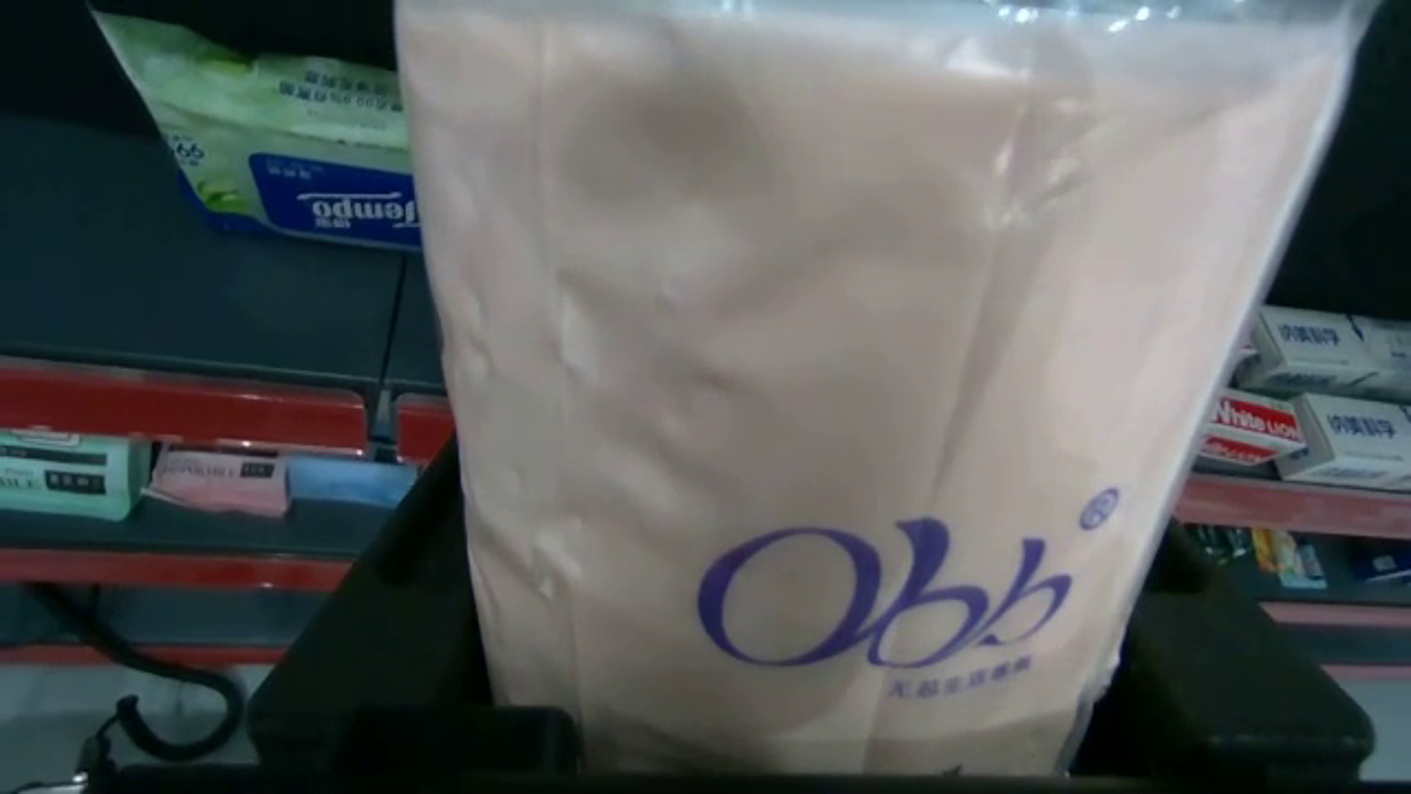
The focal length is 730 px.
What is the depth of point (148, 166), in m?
0.39
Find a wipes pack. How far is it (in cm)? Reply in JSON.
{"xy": [287, 144], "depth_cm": 32.2}
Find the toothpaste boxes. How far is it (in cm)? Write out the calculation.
Location: (1323, 409)
Endpoints: (1341, 486), (1349, 401)
Span in pixels = √((1349 - 1341)² + (486 - 401)²) = 85 px
Actual span ≈ 6.7 cm
Depth = focal length · actual span / span in pixels = 730 · 6.7 / 85 = 57.5 cm
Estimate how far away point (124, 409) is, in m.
0.35
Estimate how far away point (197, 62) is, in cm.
30.5
